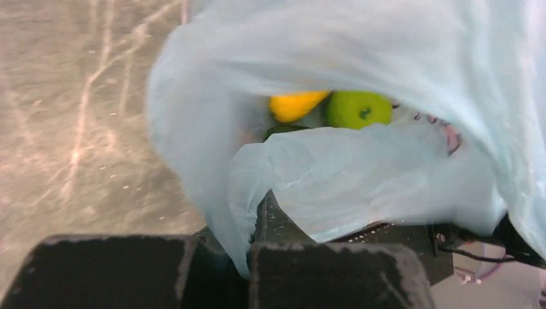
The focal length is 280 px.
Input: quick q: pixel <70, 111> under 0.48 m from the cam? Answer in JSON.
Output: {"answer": true}
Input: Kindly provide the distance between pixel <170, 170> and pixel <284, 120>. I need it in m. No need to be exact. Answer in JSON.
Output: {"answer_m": 0.13}
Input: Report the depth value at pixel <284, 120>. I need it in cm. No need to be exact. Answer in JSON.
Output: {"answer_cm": 30}
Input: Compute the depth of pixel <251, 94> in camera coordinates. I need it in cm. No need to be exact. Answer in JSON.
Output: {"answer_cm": 27}
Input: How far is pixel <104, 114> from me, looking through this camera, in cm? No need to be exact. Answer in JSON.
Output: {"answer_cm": 25}
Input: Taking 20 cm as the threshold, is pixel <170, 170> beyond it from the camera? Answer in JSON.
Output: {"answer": true}
